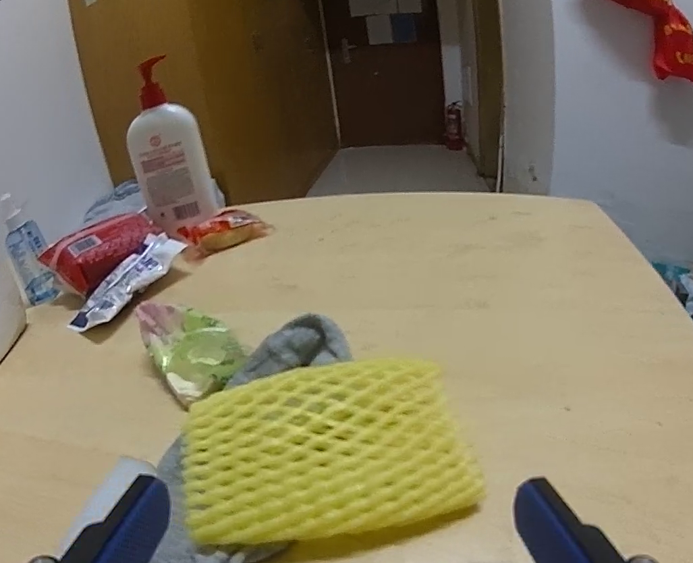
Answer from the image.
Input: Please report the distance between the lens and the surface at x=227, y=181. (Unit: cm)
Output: Roughly 169 cm from the viewpoint.
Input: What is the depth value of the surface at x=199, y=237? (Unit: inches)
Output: About 14 in.
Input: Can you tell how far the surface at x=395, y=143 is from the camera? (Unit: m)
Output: Looks like 3.93 m.
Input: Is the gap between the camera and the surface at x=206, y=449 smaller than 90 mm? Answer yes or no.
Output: no
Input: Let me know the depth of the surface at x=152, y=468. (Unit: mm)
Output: Close to 162 mm.
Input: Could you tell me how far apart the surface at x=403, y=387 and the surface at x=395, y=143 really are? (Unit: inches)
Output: Around 160 in, point to point.
